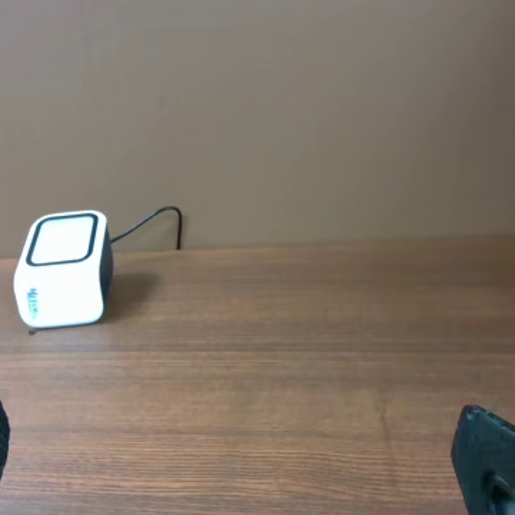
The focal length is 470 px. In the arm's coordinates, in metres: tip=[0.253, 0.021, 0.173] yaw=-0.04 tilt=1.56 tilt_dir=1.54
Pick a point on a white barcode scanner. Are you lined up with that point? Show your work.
White barcode scanner: pixel (65, 271)
Going straight down, the gripper lands: below the image
Offset right in the image ≈ -0.183 m
Offset up in the image ≈ 0.349 m
Image right, in the arm's axes = (cos(yaw), sin(yaw)) = (cos(-0.04), sin(-0.04)) = (0.999, -0.040)
Image up, in the arm's axes = (-sin(yaw), cos(yaw)) = (0.040, 0.999)
Move = offset right × image right + offset up × image up = -0.183 × (0.999, -0.040) + 0.349 × (0.040, 0.999) = (-0.169, 0.356) m
Target = tip + move = (0.253, 0.021) + (-0.169, 0.356) = (0.084, 0.377) m
Length of the move = √((-0.169)² + 0.356²) = 0.394 m
Lined up (within 0.02 m)? 0.394 ≥ 0.02, so no
